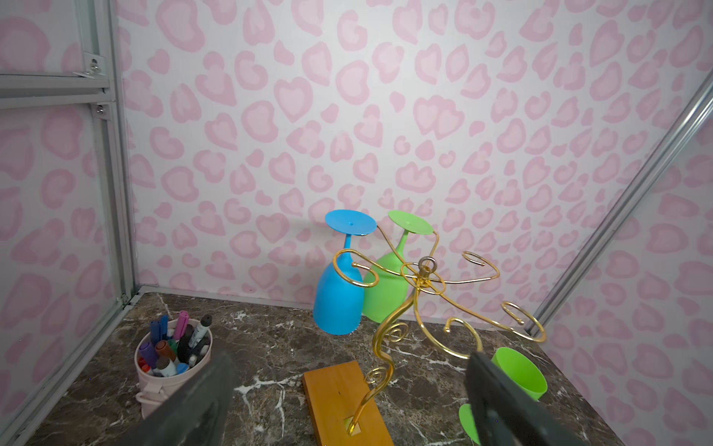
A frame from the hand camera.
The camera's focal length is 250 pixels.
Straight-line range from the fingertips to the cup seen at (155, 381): 15 in.
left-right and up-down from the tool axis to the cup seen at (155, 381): Left by 10 in, then down by 9 in.
